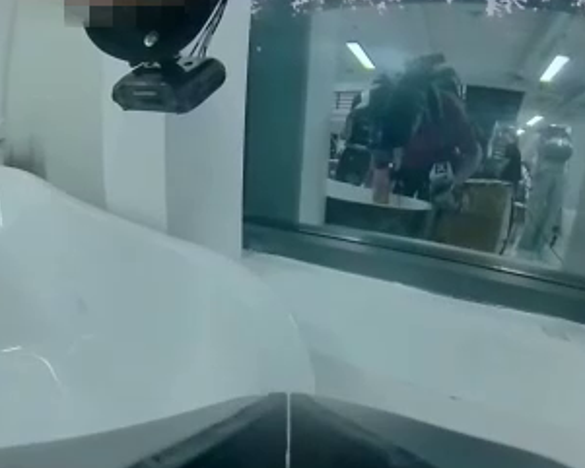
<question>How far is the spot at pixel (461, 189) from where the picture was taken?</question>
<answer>approx. 657 millimeters</answer>
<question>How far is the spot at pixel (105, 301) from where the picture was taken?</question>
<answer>approx. 473 millimeters</answer>
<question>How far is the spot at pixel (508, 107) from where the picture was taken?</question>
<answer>approx. 557 millimeters</answer>
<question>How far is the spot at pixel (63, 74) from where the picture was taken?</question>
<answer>approx. 813 millimeters</answer>
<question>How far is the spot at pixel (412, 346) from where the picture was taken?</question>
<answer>approx. 361 millimeters</answer>
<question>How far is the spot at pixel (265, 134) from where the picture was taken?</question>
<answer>approx. 827 millimeters</answer>
